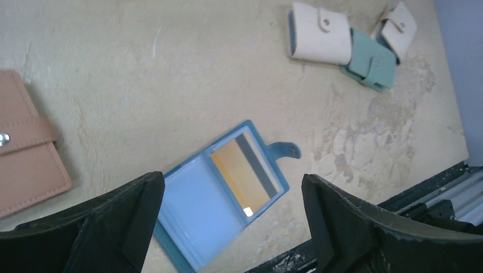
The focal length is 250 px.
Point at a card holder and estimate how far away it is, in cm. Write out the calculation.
Position in the image: (225, 185)
Endpoints: (160, 244), (265, 146)
Span in pixels = sqrt((265 - 160)**2 + (244 - 146)**2) = 144 px
Real span ~ 15.7 cm
Distance = focal length * real span / span in pixels = 250 * 15.7 / 144 = 27.3 cm
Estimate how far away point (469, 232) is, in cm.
37.2
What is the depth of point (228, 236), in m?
0.265
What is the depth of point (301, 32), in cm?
32.6
